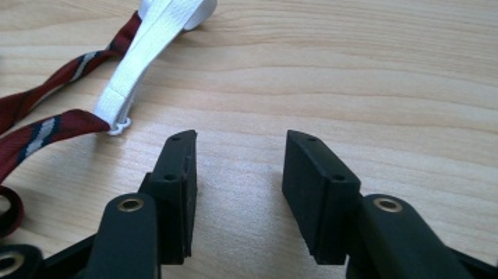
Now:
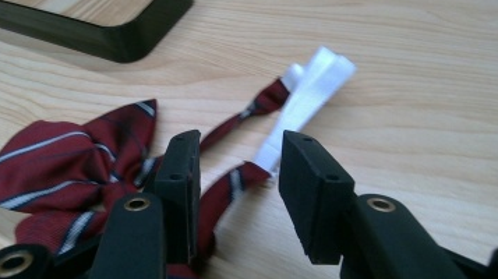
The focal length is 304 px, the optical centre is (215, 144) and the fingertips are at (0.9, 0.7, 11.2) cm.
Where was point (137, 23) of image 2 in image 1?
out of view
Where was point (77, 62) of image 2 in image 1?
out of view
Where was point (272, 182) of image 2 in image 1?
[121, 137]
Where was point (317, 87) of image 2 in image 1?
[169, 15]
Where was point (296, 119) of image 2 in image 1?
[143, 56]
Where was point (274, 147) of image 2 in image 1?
[118, 93]
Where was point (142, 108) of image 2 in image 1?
out of view
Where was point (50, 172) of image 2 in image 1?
out of view
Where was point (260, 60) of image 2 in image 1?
[128, 0]
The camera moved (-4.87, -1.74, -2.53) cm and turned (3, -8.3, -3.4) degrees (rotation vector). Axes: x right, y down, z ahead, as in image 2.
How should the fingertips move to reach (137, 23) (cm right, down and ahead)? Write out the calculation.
Same point in image 1: out of view, so can't triangulate
Depth ≈ 19.5 cm
Right of the camera = (x − centre x) × depth ÷ focal length = (137 − 215) × 19.5 ÷ 304 = -5.0 cm
Down from the camera = (y − centre y) × depth ÷ focal length = (23 − 144) × 19.5 ÷ 304 = -7.8 cm
Offset = (right, down, depth) − fingertips = (-5.0, -7.8, 19.5) − (0.9, 0.7, 11.2) = (-5.9, -8.5, 8.3) cm
Between the fingers? no
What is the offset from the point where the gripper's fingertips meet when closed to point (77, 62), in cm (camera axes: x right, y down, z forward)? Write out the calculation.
Same point in image 1: out of view, so can't triangulate
Depth ≈ 22.4 cm
Right of the camera = (x − centre x) × depth ÷ focal length = (77 − 215) × 22.4 ÷ 304 = -10.2 cm
Down from the camera = (y − centre y) × depth ÷ focal length = (62 − 144) × 22.4 ÷ 304 = -6.0 cm
Offset = (right, down, depth) − fingertips = (-10.2, -6.0, 22.4) − (0.9, 0.7, 11.2) = (-11.1, -6.7, 11.2) cm
Between the fingers? no
